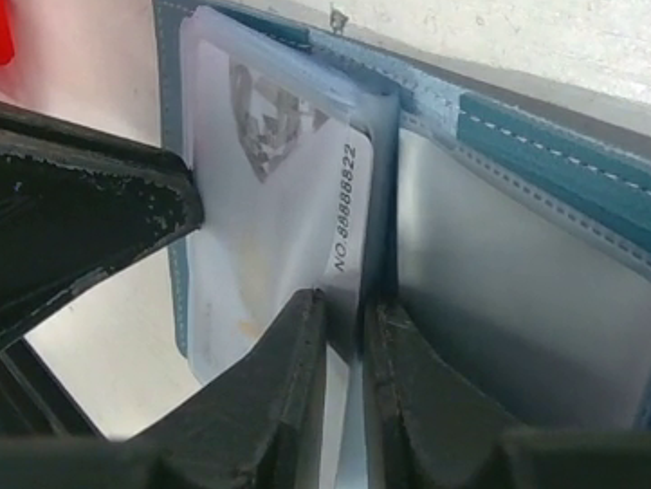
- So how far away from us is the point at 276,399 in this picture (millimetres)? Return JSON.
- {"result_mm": 92}
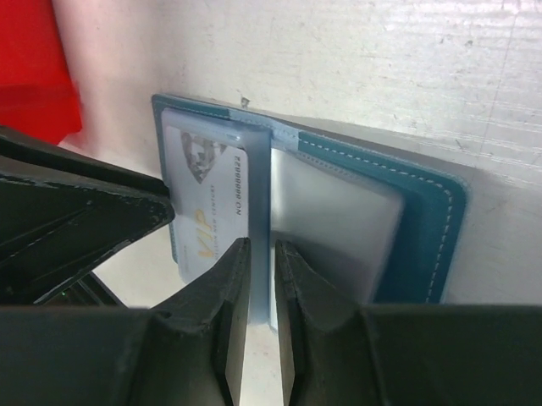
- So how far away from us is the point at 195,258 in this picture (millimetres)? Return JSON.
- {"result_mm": 189}
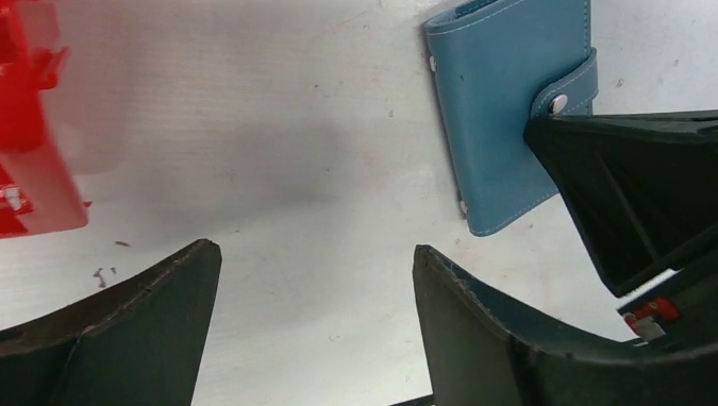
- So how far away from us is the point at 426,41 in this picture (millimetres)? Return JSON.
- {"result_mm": 192}
